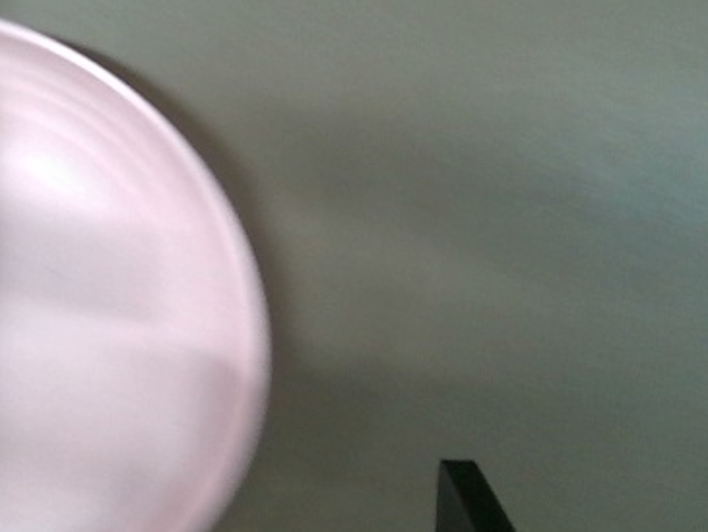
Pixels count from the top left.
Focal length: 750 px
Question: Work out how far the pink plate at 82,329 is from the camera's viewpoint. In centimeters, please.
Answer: Roughly 23.6 cm.

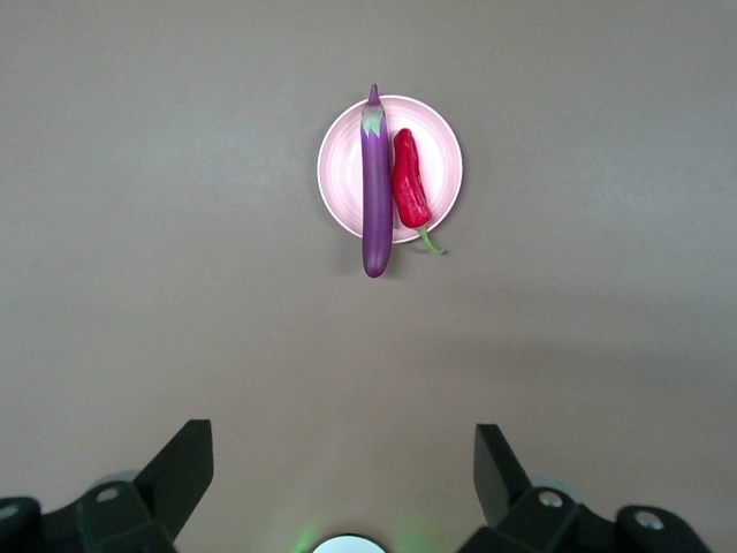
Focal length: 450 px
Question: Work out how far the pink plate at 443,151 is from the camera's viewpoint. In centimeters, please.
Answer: Roughly 61.4 cm.

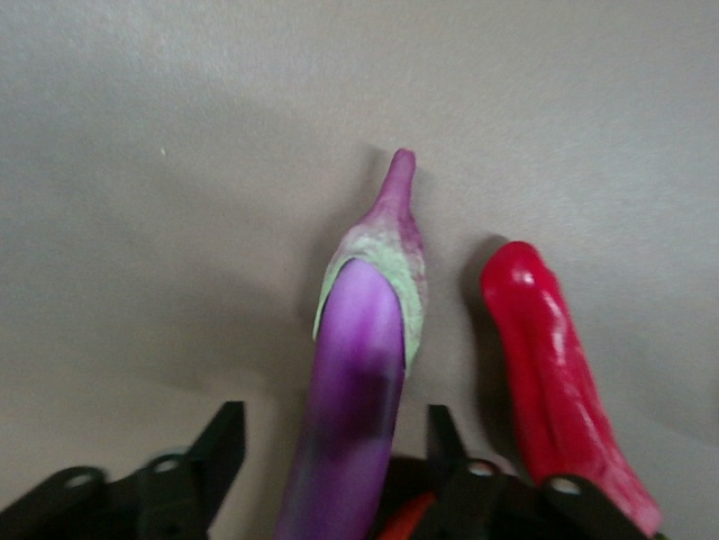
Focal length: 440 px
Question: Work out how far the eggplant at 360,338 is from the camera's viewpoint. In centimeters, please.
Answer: Roughly 14.6 cm.

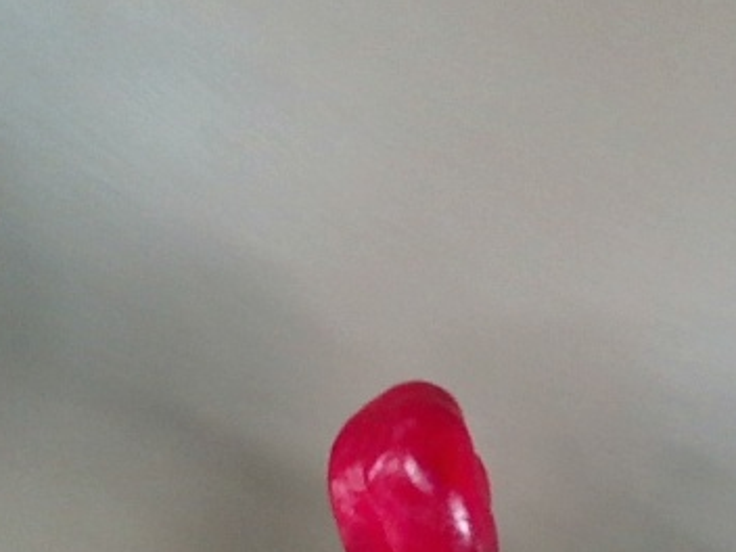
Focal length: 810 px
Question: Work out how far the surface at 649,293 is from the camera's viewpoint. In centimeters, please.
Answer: Roughly 25.7 cm.

